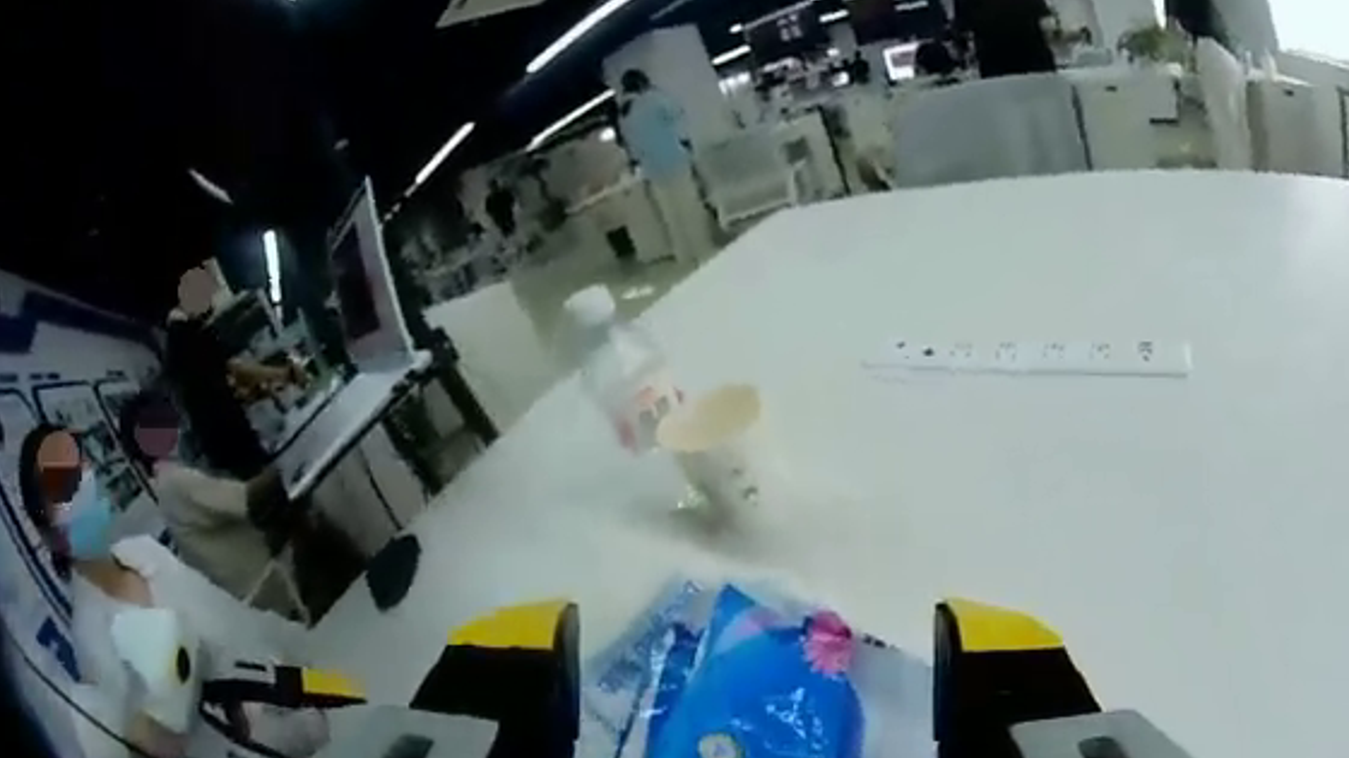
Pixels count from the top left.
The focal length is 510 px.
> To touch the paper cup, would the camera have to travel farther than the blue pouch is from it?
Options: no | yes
yes
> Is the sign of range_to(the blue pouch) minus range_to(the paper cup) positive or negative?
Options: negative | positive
negative
